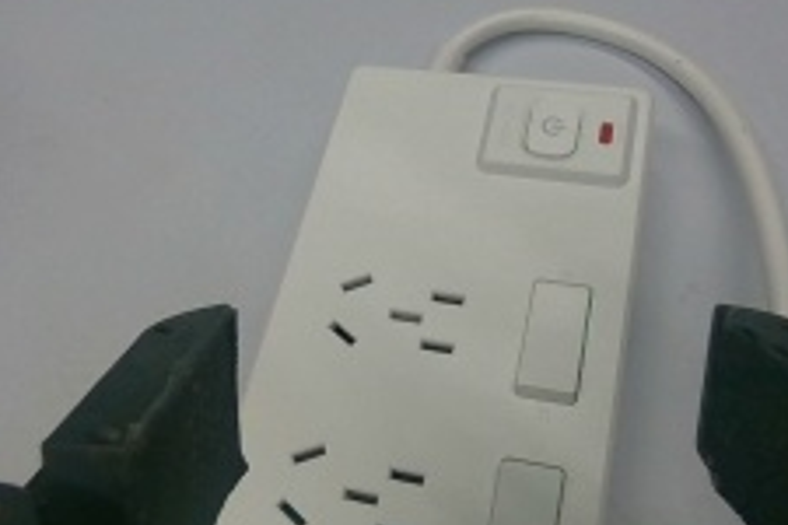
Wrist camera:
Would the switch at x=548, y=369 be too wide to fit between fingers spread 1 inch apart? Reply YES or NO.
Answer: NO
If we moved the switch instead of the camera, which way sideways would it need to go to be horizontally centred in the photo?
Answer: left
